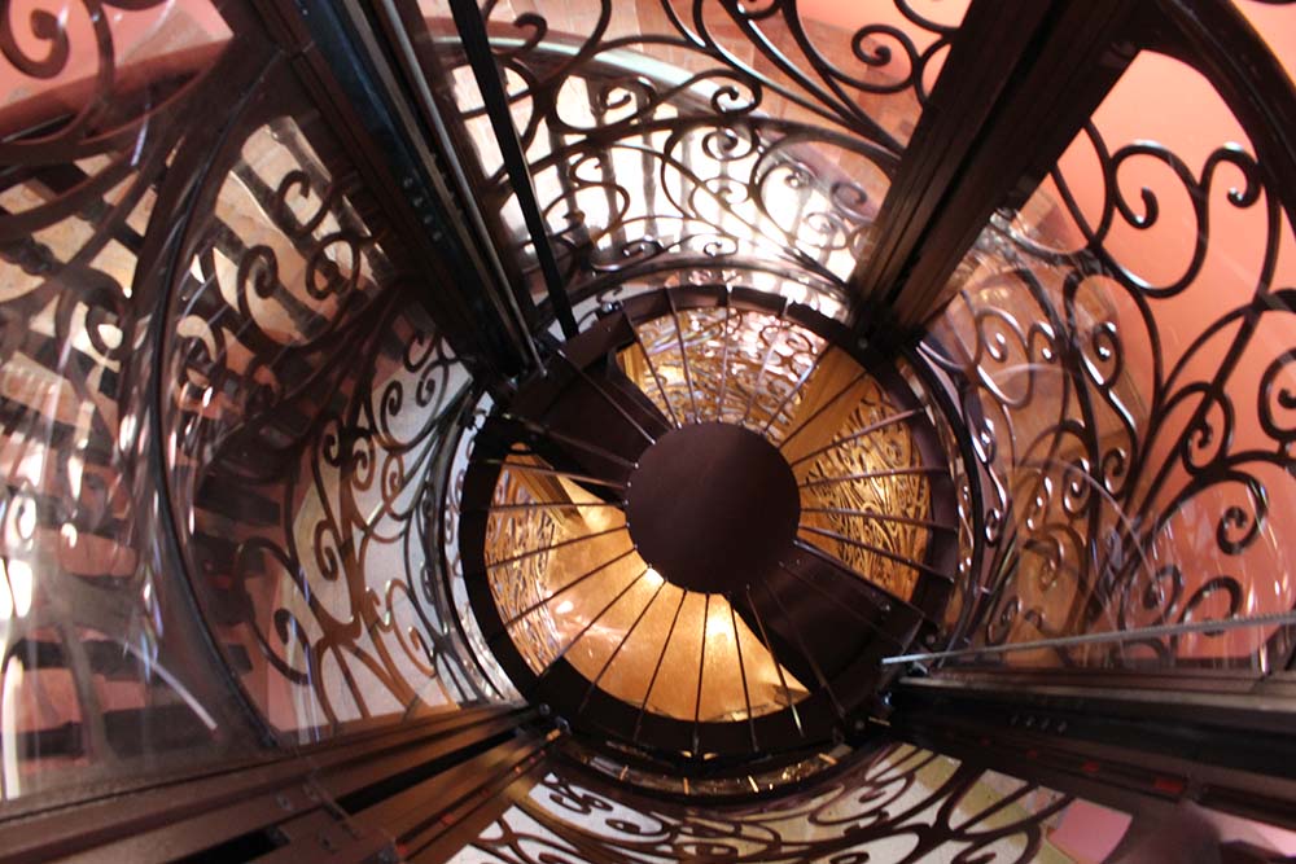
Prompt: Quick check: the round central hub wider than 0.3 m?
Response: Yep.

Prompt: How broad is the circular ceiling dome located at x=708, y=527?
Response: 1.29 m.

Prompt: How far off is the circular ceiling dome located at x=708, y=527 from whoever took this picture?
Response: 3.16 m.

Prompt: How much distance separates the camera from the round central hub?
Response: 3.19 m.

